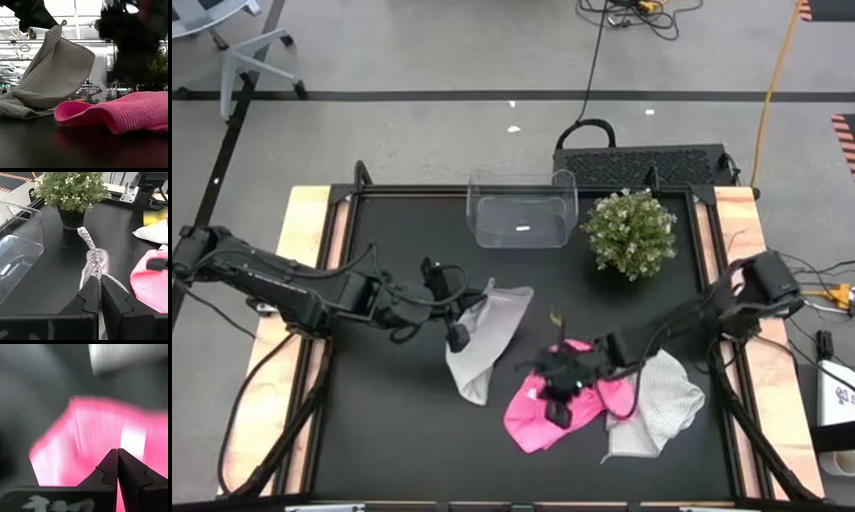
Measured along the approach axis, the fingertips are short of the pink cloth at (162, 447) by 2.3 centimeters.
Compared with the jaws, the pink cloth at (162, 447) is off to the right.
